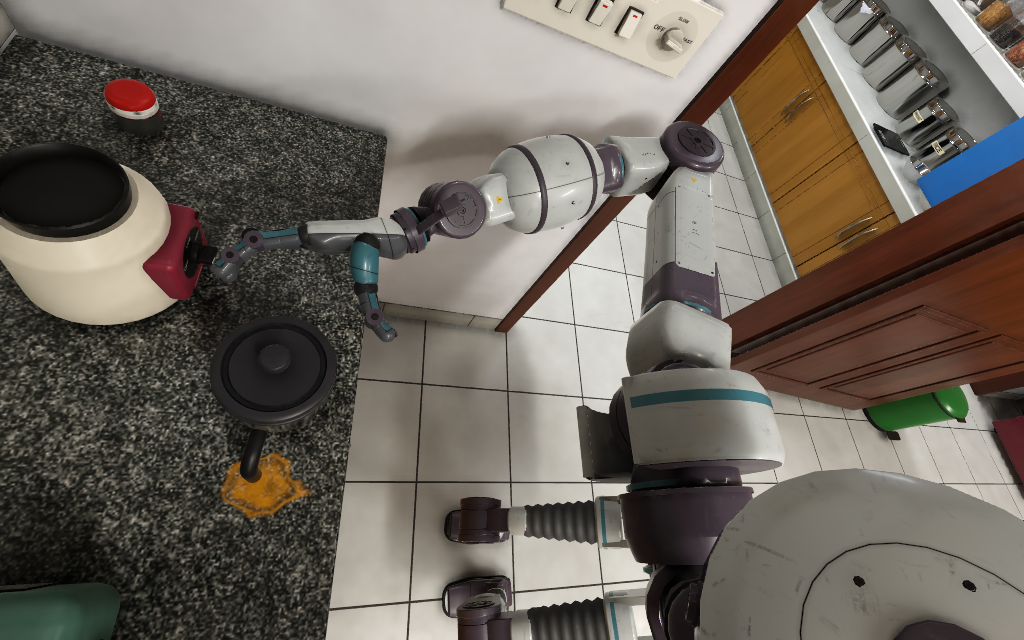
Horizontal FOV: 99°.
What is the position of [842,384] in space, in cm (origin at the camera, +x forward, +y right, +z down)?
(211.5, 160.5, 31.3)

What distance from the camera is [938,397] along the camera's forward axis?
2.188 meters

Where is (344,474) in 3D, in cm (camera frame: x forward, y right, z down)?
(60.7, -23.3, 21.5)

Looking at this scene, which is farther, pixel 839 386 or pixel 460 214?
pixel 839 386

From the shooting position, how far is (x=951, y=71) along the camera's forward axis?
2.435 metres

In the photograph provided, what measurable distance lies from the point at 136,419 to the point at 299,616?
0.317 metres

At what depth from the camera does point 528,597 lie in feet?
4.652

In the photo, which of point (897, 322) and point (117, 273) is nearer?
point (117, 273)

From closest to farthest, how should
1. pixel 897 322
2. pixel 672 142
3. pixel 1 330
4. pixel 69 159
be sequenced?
pixel 69 159, pixel 1 330, pixel 672 142, pixel 897 322

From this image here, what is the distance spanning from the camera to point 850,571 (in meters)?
0.265

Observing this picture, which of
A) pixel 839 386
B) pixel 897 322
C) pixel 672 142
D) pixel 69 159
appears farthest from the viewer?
pixel 839 386

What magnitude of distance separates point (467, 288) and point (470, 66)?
79.2 centimetres

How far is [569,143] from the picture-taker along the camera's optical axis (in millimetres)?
656

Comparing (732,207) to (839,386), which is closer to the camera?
(839,386)

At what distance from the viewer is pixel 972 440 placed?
279.7cm

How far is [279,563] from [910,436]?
10.973ft

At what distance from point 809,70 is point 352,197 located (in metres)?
3.201

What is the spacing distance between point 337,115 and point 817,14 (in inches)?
136.85

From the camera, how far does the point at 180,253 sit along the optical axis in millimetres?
542

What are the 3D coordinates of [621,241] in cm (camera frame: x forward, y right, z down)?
(231.5, 58.2, -41.7)

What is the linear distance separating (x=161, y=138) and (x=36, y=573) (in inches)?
24.36

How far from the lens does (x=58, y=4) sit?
2.182 ft

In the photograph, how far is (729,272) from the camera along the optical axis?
2.562 metres
